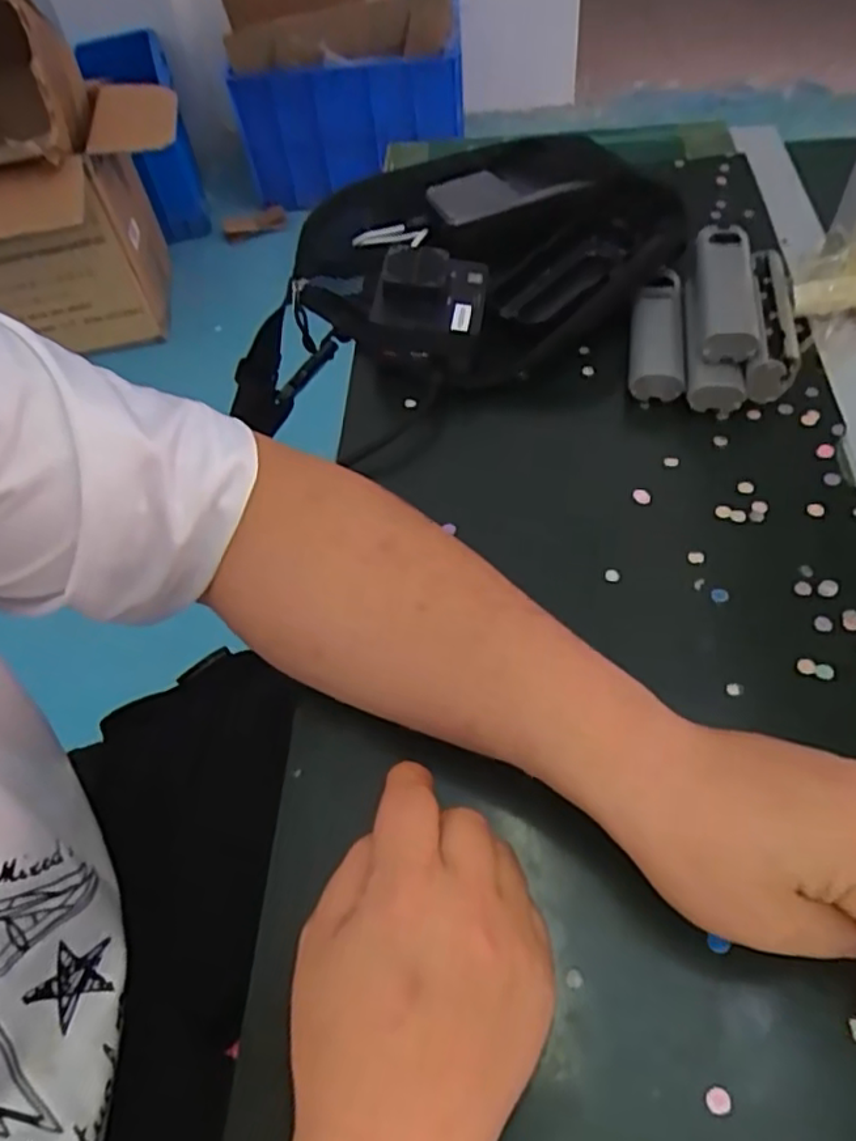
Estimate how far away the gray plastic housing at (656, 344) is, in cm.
48.0
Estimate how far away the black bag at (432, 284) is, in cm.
54.2
